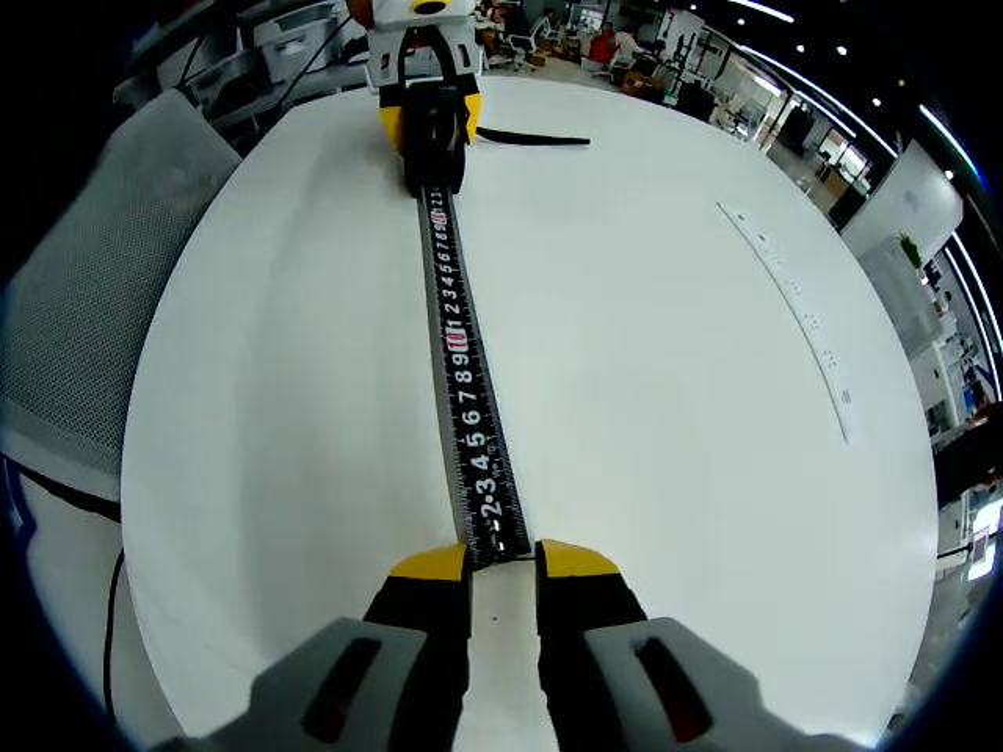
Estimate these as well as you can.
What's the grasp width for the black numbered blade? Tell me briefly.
Side to side, the width of the black numbered blade is about 2.5 centimetres.

